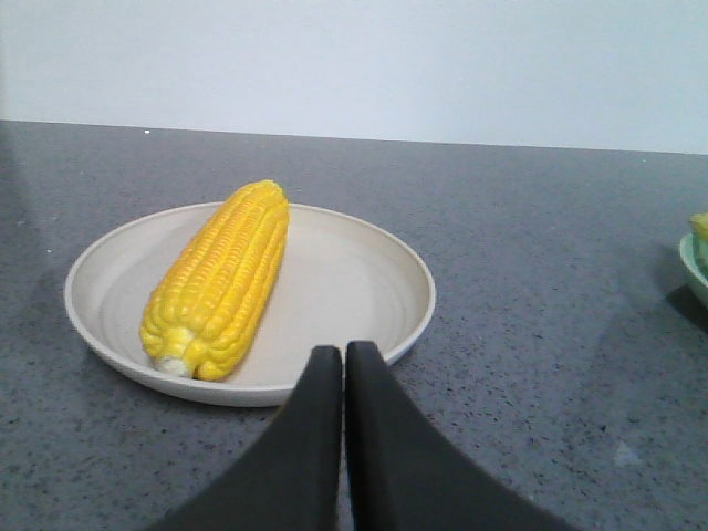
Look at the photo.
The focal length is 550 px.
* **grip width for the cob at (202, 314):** 47 millimeters
